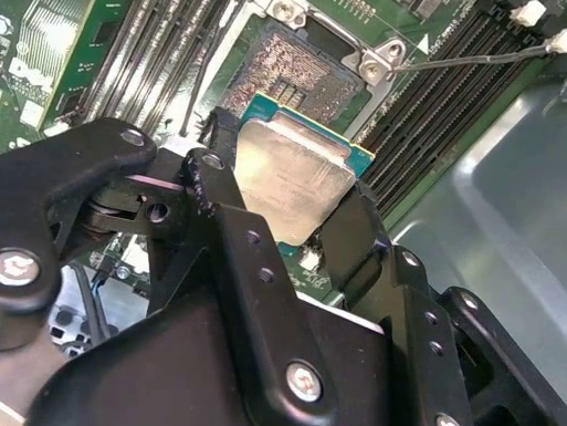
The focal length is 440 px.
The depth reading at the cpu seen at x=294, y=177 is 14 centimetres.
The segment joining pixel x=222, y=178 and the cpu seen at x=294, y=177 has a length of 4 centimetres.
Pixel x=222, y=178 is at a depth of 11 centimetres.
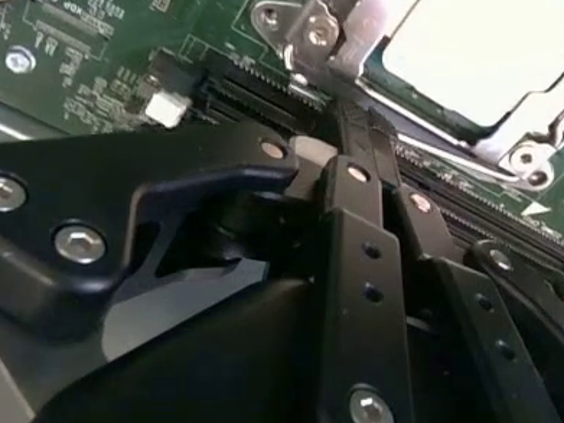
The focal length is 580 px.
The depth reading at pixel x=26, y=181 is 8 centimetres.
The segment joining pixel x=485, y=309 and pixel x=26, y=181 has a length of 7 centimetres.
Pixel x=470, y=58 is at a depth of 14 centimetres.
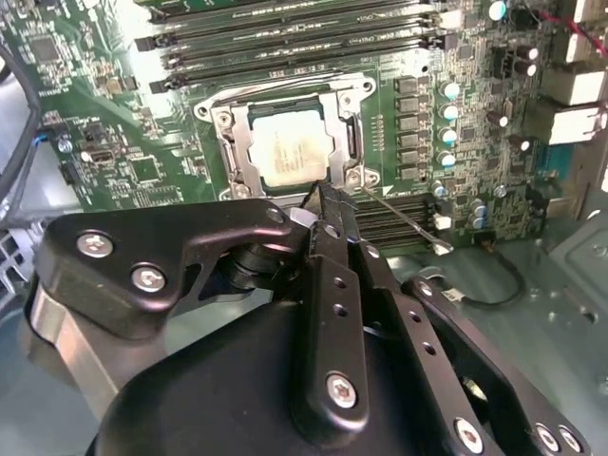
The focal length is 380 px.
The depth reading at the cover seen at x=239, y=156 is 22 centimetres.
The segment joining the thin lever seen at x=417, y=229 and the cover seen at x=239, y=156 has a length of 12 centimetres.
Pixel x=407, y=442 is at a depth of 7 centimetres.
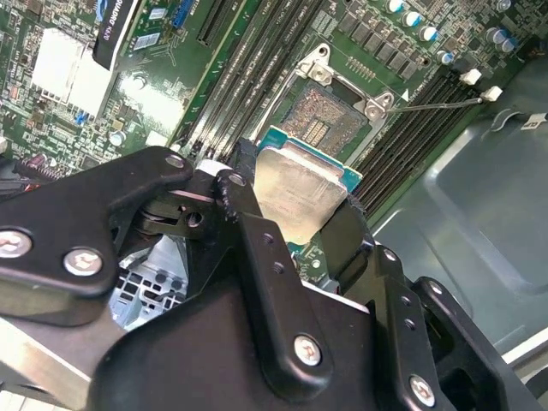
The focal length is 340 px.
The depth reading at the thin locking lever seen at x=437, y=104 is 23 centimetres.
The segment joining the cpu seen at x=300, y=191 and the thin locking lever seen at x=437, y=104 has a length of 15 centimetres.
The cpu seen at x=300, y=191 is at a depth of 14 centimetres.
